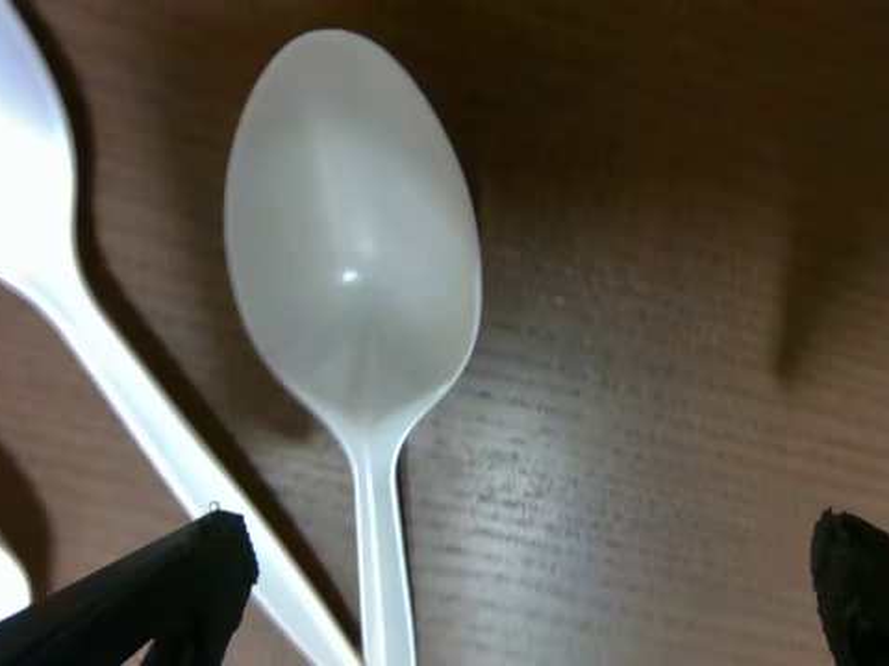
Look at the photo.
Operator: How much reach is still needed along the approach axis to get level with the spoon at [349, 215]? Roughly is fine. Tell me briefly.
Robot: Something like 1 inch.
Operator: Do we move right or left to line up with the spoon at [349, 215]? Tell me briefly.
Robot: Left for the spoon at [349, 215].
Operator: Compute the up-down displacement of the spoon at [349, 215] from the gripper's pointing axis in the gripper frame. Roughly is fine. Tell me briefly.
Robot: Around 2 inches up, I think.
